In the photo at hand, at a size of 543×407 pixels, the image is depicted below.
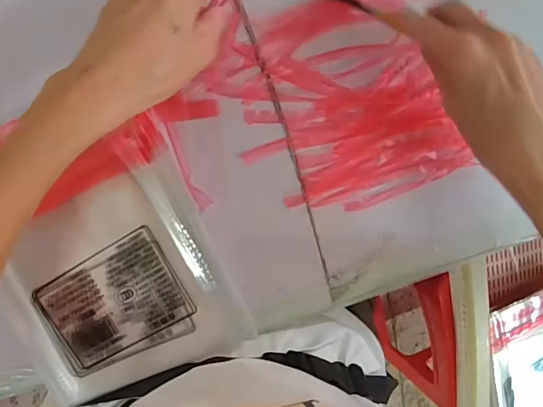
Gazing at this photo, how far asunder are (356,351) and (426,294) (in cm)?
32.3

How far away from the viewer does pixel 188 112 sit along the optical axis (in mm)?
321

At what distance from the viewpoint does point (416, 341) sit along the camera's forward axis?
1133 mm

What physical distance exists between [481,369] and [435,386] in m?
0.277

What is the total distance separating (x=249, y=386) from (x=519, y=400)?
521 mm

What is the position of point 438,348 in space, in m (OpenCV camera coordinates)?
(0.263, 0.205, 0.690)

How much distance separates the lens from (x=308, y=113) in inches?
13.34

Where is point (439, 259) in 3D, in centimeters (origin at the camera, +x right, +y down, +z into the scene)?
(13.2, 3.7, 36.2)

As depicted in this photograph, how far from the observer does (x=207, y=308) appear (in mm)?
331

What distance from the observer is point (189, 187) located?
1.009 feet

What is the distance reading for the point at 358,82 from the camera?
13.17 inches

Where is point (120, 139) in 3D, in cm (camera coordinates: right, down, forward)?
(-9.5, -4.4, 30.3)

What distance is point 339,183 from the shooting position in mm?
345

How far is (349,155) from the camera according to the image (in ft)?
1.122

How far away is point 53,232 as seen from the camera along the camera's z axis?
35.7 centimetres
